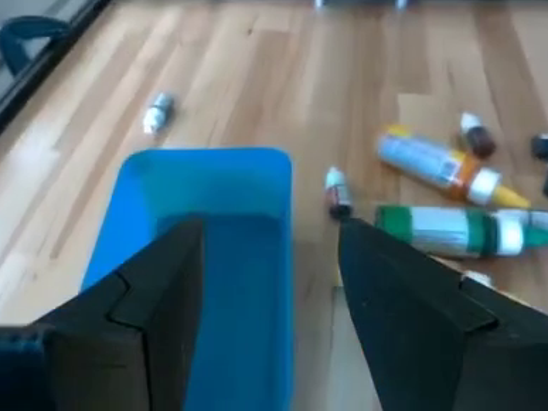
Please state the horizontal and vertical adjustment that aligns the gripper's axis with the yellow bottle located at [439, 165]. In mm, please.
right by 148 / down by 72
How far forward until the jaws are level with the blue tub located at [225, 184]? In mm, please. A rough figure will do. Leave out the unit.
236
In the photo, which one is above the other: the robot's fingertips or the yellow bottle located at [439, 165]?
the yellow bottle located at [439, 165]
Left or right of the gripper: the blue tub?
left
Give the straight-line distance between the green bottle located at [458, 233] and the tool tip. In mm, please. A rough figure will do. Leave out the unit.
249
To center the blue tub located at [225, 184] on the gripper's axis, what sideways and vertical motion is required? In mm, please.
left by 22 / down by 87
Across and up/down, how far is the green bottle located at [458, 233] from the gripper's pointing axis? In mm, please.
right by 139 / down by 99
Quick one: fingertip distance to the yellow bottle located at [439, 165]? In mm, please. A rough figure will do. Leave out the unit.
294
